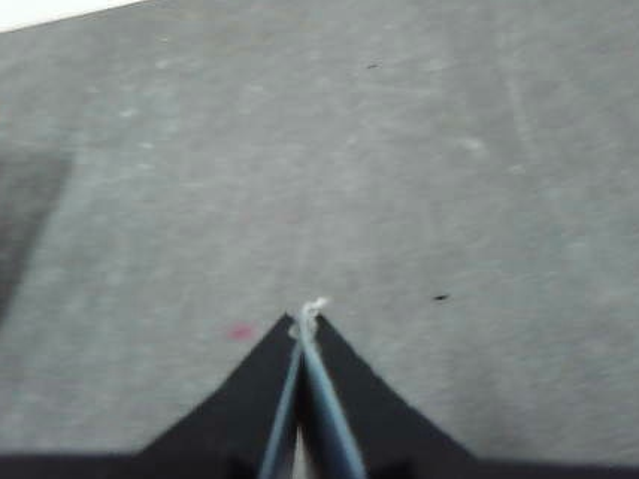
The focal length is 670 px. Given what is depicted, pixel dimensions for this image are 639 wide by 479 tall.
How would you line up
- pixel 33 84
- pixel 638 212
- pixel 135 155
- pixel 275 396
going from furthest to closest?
pixel 33 84, pixel 135 155, pixel 638 212, pixel 275 396

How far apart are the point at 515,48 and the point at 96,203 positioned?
29.4 cm

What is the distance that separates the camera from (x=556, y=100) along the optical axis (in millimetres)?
395

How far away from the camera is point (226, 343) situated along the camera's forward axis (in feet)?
0.961

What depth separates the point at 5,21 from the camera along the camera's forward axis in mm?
709

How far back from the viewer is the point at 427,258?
312 millimetres

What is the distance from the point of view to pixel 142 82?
532 millimetres

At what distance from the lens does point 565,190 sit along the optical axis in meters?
0.331

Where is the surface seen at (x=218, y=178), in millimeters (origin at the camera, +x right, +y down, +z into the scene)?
(-60, -36, 397)

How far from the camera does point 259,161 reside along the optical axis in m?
0.403

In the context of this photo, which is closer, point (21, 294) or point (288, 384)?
point (288, 384)

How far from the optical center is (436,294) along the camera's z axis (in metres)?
0.294

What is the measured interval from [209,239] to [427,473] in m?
0.302

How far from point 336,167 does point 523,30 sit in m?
0.195

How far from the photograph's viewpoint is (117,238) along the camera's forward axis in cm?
36.7

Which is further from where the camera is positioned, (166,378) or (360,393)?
(166,378)

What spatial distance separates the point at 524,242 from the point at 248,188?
15.6cm

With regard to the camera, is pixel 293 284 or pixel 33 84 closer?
pixel 293 284

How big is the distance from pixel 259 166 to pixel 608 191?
19.1cm

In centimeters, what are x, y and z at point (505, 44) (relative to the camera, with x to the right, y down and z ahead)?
(13.0, -13.7, 46.5)

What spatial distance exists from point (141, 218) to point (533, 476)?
0.342 m

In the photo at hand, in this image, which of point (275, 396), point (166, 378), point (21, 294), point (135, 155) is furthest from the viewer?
point (135, 155)

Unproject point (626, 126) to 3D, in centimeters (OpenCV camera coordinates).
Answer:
(16.5, -6.1, 36.3)
